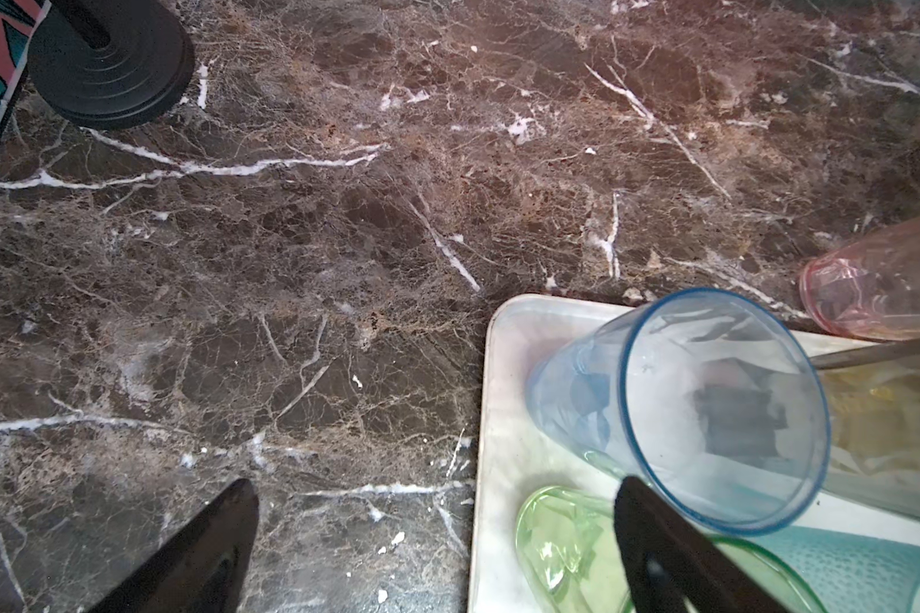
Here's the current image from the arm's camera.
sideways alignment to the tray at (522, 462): right 6.0 centimetres
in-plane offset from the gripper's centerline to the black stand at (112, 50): left 24.2 centimetres, up 10.0 centimetres
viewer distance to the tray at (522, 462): 26.3 centimetres
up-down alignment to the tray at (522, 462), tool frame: down 13.5 centimetres
